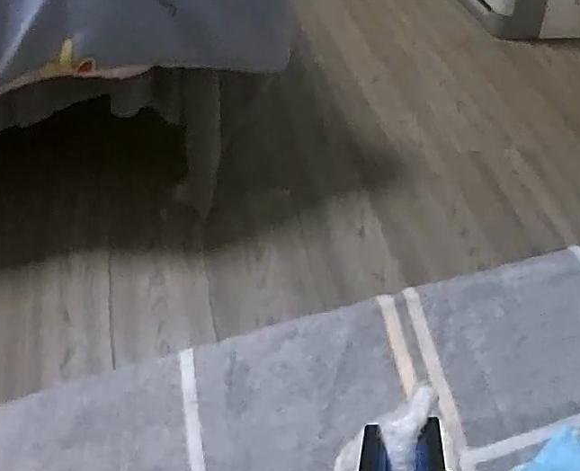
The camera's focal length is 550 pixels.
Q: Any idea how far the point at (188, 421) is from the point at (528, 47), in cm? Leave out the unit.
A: 94.9
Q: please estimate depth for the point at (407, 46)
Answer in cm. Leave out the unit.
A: 94.7
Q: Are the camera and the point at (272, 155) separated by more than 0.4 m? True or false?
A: true
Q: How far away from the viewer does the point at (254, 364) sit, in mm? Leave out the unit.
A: 291
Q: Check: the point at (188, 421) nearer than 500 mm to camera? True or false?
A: true
